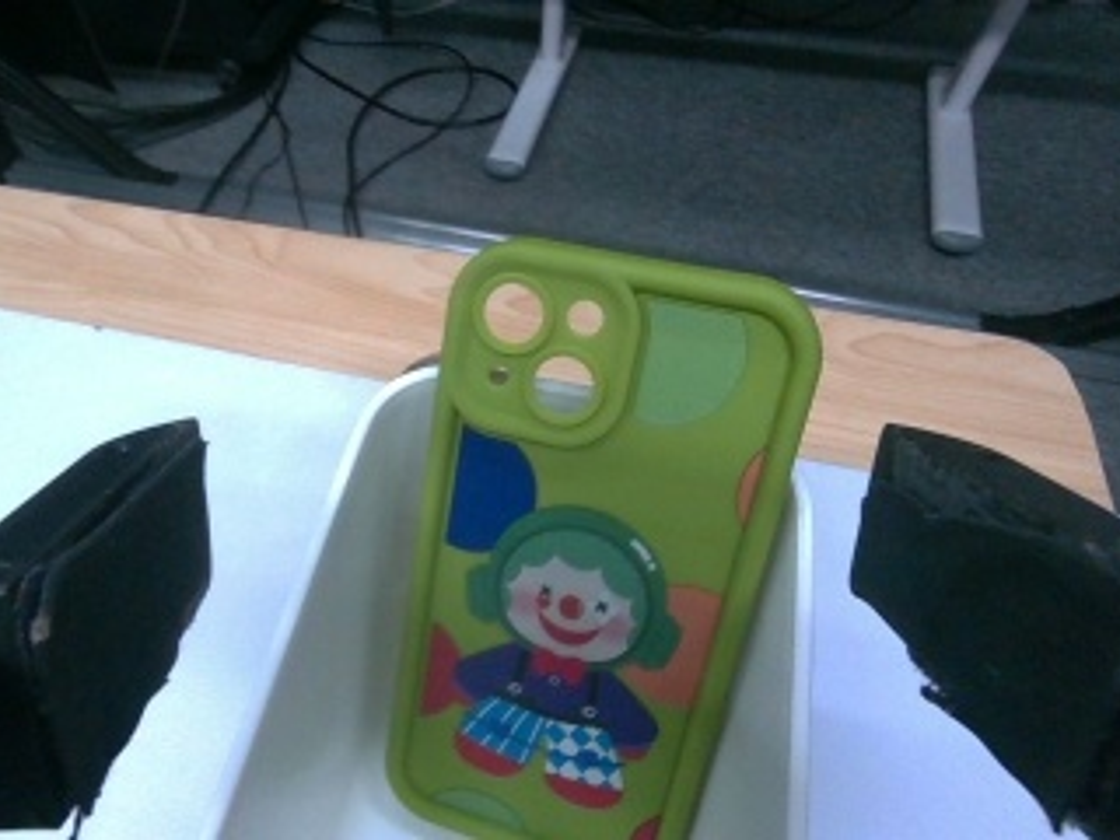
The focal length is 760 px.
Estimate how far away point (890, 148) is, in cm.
137.6
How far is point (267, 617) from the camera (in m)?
0.244
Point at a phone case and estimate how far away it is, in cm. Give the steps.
Location: (631, 362)
Endpoints: (422, 524), (761, 576)
Apparent size = sqrt((761 - 422)**2 + (576 - 524)**2) = 343 px
Real size ~ 7.5 cm
Depth = focal length * real size / apparent size = 760 * 7.5 / 343 = 16.6 cm
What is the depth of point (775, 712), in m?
0.141
